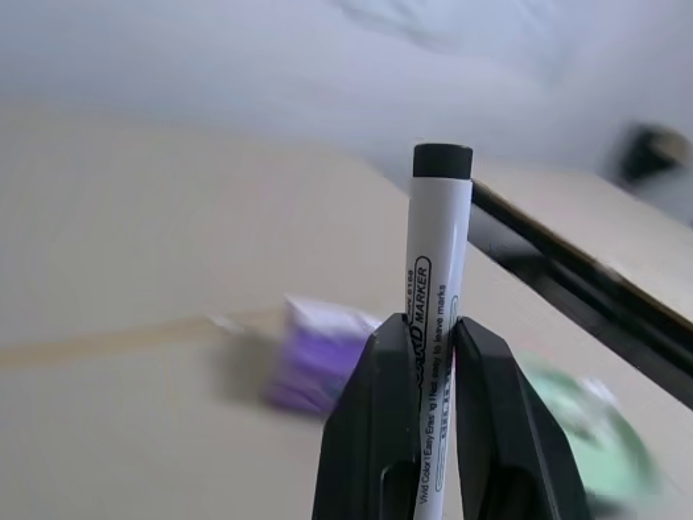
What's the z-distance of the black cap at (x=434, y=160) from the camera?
114 mm
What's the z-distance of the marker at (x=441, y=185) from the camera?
115 mm
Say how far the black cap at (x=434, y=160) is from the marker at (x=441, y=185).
6 mm
